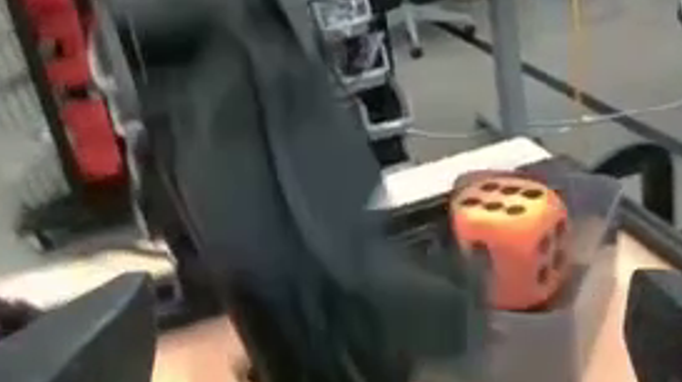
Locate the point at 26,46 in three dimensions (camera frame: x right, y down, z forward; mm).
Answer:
(-1020, -469, 2562)

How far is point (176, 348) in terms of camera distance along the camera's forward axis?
69.0 centimetres

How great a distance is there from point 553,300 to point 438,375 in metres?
0.122

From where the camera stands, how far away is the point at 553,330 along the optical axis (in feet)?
1.710

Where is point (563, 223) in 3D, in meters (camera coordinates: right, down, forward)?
(0.173, 0.025, 0.638)

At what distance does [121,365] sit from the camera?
0.090m

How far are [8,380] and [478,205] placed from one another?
22.91 inches

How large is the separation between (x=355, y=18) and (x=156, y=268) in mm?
1793

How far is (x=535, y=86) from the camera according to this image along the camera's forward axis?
11.482 ft

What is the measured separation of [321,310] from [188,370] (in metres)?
0.430

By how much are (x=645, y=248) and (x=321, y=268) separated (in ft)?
1.700

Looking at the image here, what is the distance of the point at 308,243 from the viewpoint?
9.93 inches

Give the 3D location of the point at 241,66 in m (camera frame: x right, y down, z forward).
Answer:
(-0.032, -0.039, 0.252)

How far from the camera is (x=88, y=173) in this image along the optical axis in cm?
278.6

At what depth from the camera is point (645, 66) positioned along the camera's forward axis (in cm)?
342.1

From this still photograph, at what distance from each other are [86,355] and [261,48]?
0.611 feet

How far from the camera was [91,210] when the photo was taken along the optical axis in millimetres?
2814

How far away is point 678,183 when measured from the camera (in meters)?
2.613
